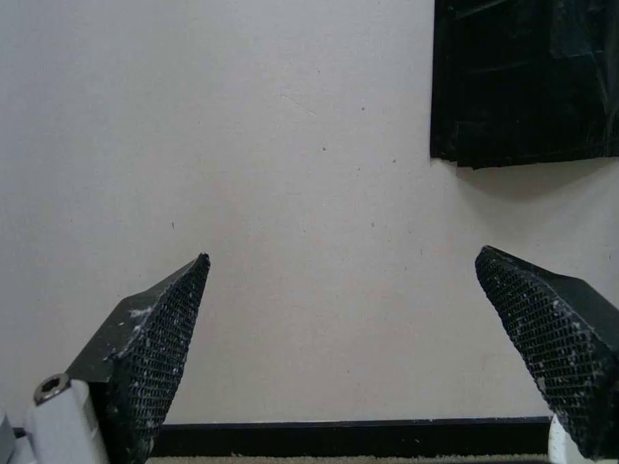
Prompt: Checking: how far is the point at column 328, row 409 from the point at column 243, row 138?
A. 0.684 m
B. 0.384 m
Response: B

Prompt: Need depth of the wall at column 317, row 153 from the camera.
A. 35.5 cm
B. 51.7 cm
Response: B

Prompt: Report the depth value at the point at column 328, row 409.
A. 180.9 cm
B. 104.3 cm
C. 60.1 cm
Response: C

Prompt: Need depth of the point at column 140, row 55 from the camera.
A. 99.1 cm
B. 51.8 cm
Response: B

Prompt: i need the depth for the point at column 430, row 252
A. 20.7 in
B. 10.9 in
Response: A

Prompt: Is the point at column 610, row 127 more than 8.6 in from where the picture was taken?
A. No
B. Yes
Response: B

